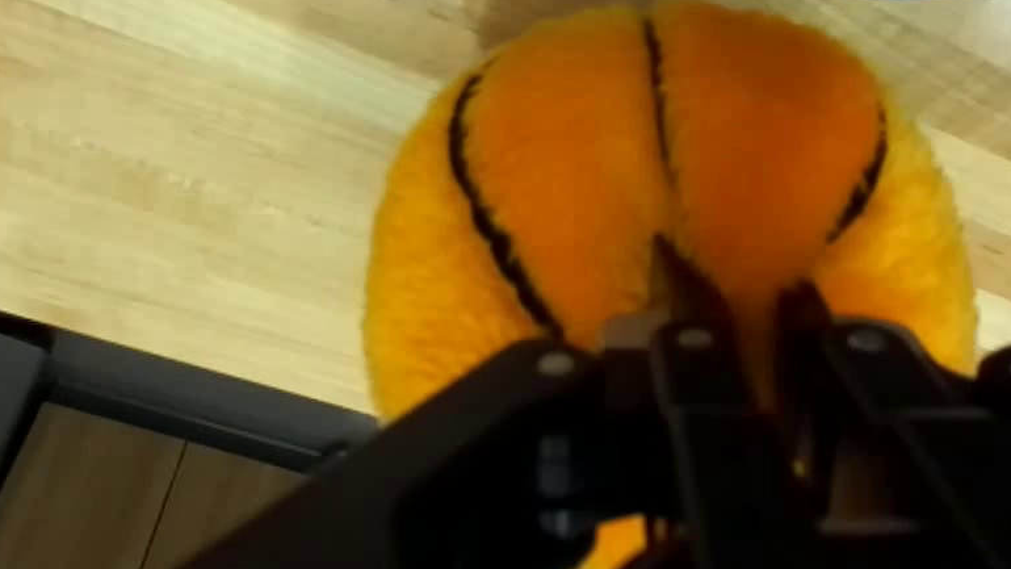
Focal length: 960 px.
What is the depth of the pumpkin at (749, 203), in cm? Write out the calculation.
Actual size ≈ 9.8 cm
Opposite edges: (378, 215), (950, 197)
Size in pixels = √((950 − 378)² + (215 − 197)²) = 572 px
Distance = focal length × actual size ÷ size in pixels = 960 × 9.8 ÷ 572 = 16.4 cm
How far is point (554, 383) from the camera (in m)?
0.11
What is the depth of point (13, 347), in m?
2.22
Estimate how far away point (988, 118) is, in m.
0.28
